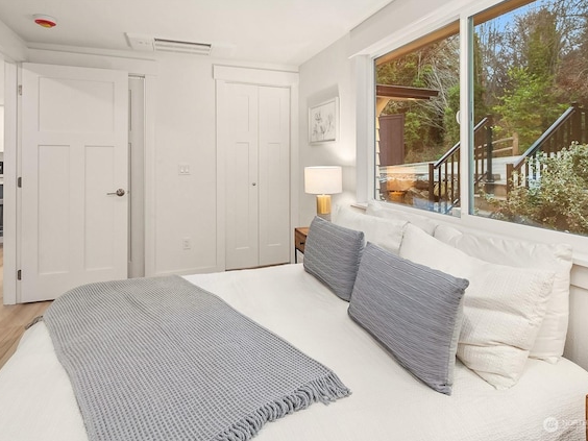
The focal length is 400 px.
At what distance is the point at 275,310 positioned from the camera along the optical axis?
1860 millimetres

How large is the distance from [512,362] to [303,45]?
3200 mm

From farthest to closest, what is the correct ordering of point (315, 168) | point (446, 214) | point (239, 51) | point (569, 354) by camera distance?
point (239, 51) > point (315, 168) > point (446, 214) > point (569, 354)

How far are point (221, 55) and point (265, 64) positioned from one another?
51 centimetres

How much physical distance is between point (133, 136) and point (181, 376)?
10.6ft

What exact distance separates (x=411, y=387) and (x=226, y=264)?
3.32 meters

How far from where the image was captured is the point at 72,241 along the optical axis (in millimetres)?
3597

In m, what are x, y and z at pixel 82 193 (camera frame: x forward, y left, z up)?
(3.60, 1.93, 0.25)

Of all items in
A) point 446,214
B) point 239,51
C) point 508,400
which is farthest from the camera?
point 239,51

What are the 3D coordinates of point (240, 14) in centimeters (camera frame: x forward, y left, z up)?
(290, 39, 151)

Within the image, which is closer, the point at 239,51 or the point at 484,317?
the point at 484,317

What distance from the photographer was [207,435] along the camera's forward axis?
0.97 meters

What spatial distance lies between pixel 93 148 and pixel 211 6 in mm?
1722

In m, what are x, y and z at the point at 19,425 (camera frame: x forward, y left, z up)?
(0.99, 0.70, -0.52)

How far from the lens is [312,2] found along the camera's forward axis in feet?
8.93

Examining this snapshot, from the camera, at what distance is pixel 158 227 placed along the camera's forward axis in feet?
13.1

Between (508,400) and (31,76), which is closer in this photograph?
(508,400)

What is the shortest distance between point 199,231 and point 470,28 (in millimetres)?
3012

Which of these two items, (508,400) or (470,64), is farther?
(470,64)

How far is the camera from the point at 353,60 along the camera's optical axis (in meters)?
3.22

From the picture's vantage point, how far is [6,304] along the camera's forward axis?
346 cm

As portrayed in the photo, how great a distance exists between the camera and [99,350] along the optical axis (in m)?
1.38

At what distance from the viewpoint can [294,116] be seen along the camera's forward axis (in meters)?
4.43
